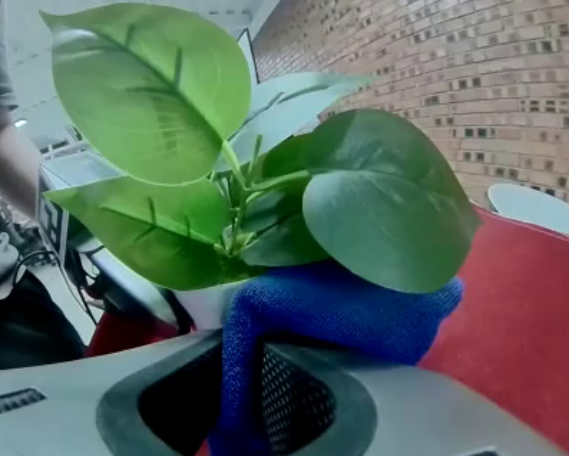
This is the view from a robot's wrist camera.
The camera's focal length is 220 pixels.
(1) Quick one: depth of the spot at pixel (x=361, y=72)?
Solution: 62.5 inches
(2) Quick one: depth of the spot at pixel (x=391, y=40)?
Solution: 48.8 inches
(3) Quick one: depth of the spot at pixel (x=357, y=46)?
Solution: 59.0 inches
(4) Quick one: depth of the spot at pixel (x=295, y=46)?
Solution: 83.9 inches
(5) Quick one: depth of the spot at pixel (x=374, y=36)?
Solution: 52.4 inches
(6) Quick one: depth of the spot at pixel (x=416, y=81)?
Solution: 48.8 inches
